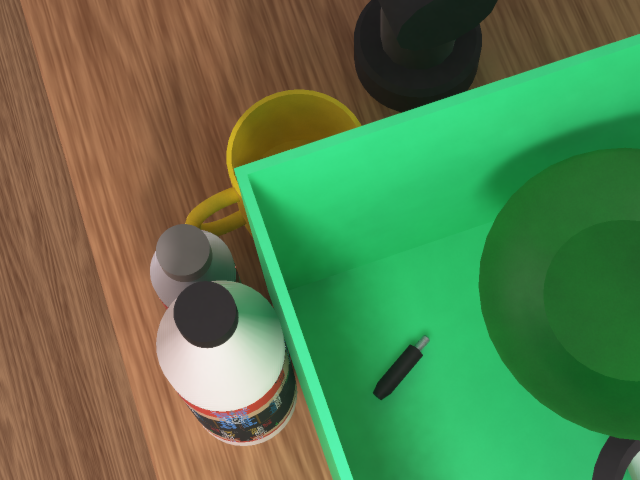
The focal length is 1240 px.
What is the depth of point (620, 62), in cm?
62.6
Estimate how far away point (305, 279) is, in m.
0.79
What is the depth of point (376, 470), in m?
0.77
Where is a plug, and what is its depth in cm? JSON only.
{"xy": [400, 369], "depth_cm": 77.5}
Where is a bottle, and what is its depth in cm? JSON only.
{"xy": [228, 361], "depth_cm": 61.8}
